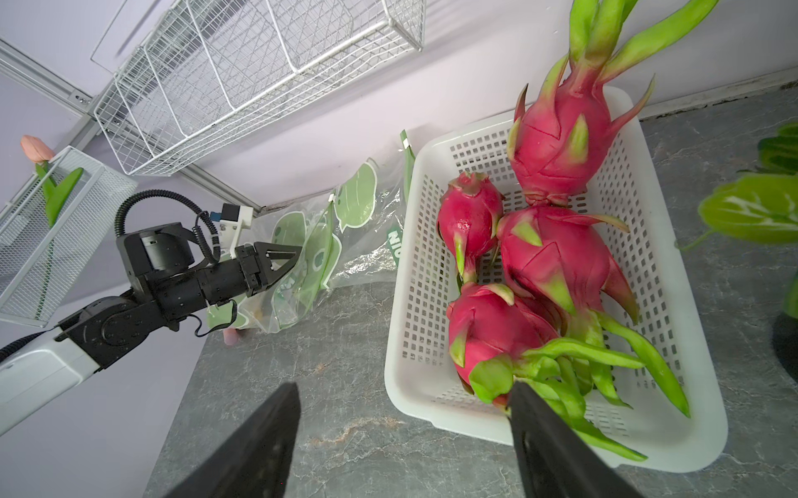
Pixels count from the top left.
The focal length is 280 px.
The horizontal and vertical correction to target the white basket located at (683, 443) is 189 mm right and 110 mm down.
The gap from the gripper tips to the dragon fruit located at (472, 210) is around 285 mm.
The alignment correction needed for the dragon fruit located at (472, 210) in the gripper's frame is 87 mm right and 35 mm down.
